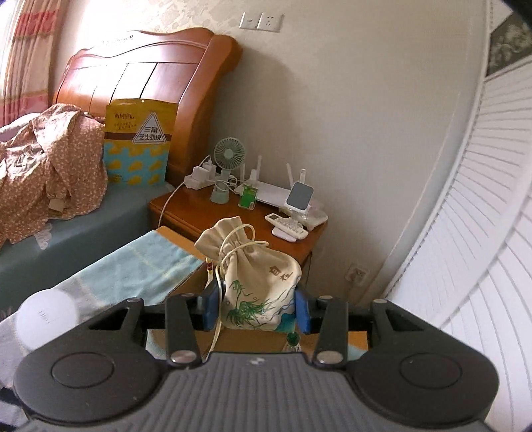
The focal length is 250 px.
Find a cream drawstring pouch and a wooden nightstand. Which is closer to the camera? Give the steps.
Cream drawstring pouch: pixel (261, 278), depth ≈ 13.4 cm
Wooden nightstand: pixel (189, 213), depth ≈ 70.7 cm
Depths: 13.4 < 70.7
Closer to the camera: cream drawstring pouch
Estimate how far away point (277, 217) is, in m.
0.749
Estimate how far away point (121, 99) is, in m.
0.645
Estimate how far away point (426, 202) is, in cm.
69.3
